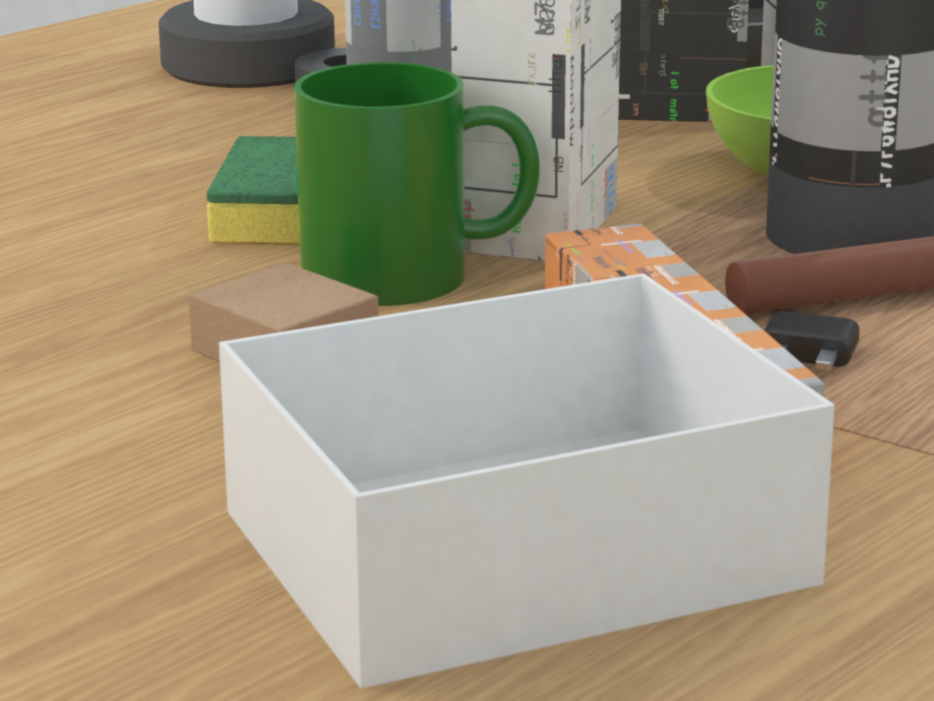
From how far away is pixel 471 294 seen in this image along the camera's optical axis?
1081 mm

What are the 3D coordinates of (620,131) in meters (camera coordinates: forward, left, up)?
(1.327, -0.090, 0.128)

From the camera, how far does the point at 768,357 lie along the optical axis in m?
0.904

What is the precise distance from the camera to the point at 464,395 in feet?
2.918

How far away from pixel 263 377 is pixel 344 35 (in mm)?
721

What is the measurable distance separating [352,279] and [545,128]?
12.2 centimetres

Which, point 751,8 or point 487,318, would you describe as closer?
point 487,318

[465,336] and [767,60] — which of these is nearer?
[465,336]

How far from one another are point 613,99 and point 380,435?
0.346m

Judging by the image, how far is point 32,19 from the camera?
3.655 metres

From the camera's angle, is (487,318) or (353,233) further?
(353,233)

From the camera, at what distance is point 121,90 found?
4.635 ft

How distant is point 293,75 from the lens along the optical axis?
1.420 metres

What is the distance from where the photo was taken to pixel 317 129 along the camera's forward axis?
1.046m

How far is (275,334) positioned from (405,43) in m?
0.413

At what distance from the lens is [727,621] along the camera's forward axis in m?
0.787

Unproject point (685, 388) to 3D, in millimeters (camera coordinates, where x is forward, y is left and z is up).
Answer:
(883, -85, -15)
